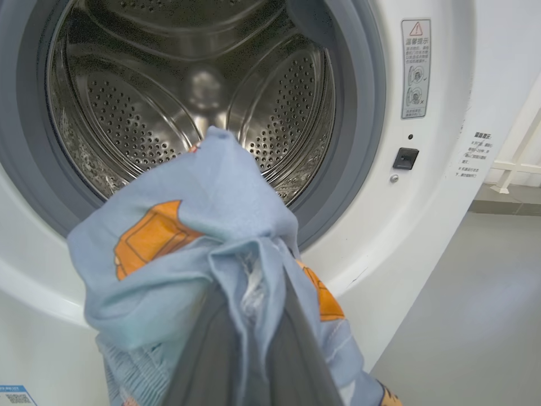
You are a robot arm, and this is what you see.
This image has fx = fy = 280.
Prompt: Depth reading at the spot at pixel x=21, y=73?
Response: About 17.7 cm from the camera.

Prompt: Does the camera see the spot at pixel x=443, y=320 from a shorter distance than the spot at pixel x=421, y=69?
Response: no

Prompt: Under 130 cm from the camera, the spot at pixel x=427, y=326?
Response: yes

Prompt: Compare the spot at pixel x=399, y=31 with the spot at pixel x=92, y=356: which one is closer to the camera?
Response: The spot at pixel x=399, y=31 is the nearer one.

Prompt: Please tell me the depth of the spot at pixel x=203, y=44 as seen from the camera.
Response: Around 45.6 cm.

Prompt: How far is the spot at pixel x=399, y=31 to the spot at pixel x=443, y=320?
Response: That's roughly 73.4 cm.

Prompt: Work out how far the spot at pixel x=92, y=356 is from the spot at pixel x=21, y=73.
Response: Approximately 30.4 cm.

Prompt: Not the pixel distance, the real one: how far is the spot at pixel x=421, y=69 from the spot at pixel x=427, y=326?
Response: My estimate is 66.3 cm.

